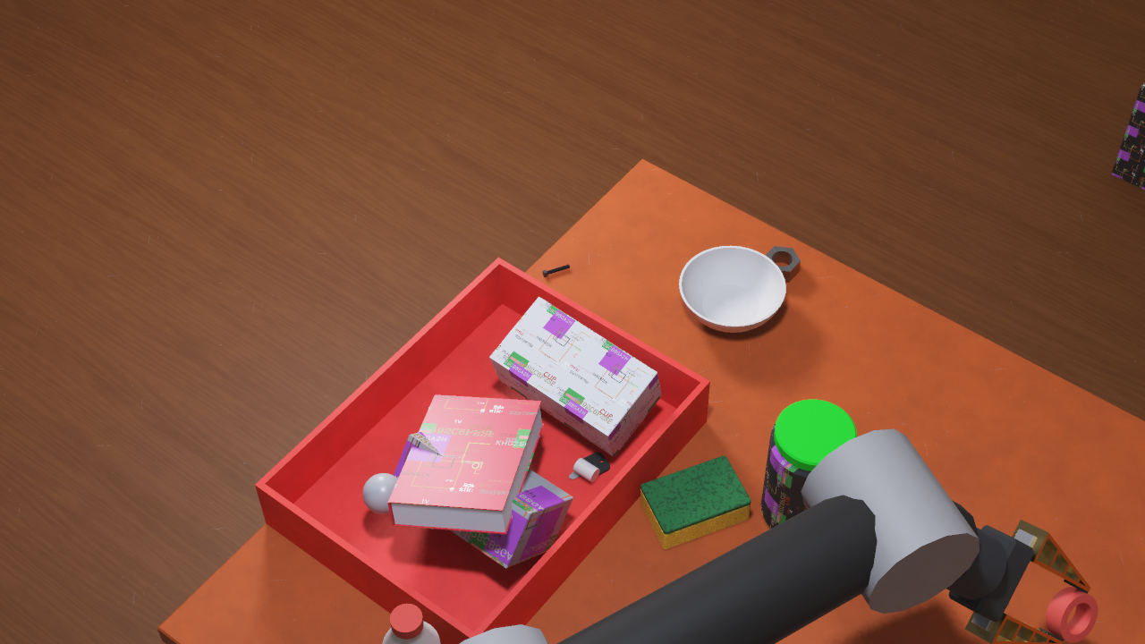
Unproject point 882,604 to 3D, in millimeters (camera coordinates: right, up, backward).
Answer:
(259, -236, -1372)

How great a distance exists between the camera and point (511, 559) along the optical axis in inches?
65.57

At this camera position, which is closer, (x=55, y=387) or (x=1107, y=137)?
(x=55, y=387)

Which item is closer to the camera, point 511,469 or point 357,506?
point 511,469

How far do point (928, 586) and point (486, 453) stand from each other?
502mm

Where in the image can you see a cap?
[586, 470]

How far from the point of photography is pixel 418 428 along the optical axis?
1849 millimetres

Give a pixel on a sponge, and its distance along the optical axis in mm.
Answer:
[694,502], 1742 mm

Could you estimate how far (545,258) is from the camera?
201.3 cm

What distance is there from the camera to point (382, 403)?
1.84 meters

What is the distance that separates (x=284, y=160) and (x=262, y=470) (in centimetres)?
68.6

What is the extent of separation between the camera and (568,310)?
1877 millimetres

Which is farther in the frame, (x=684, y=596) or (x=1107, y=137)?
(x=1107, y=137)

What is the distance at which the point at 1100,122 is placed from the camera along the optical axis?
3.04 m

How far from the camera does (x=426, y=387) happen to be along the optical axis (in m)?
1.89

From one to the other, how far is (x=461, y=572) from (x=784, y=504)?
0.35 metres

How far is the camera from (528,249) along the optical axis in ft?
9.38

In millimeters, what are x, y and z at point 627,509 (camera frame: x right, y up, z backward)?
(60, -203, -1777)

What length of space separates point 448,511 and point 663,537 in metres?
0.24
